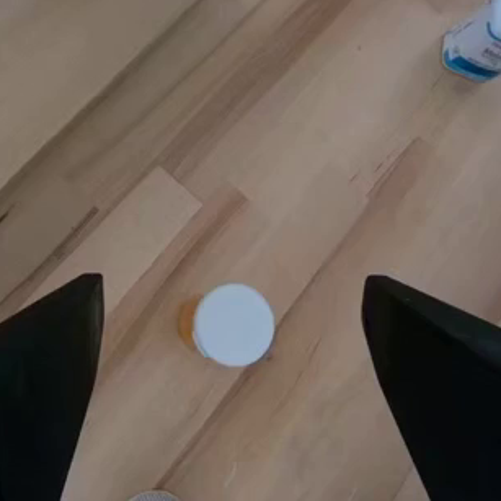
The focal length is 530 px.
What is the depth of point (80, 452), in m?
0.32
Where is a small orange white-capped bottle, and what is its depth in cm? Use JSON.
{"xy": [235, 327], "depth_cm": 29.0}
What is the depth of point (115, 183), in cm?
35.8
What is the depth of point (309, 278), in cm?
37.7
